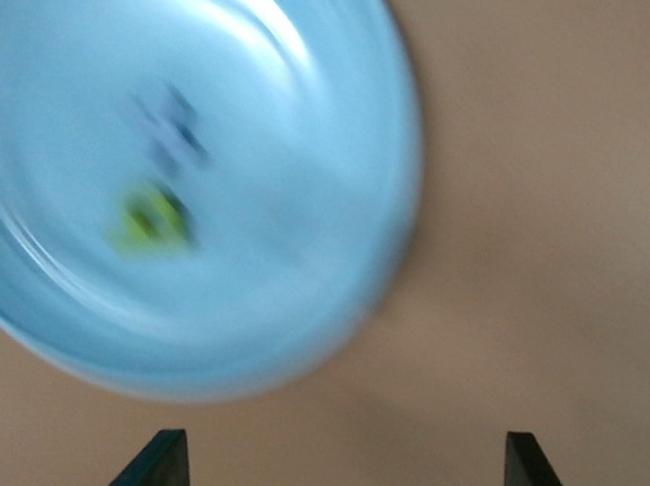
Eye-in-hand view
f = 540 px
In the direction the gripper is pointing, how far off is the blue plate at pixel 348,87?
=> 3.9 centimeters
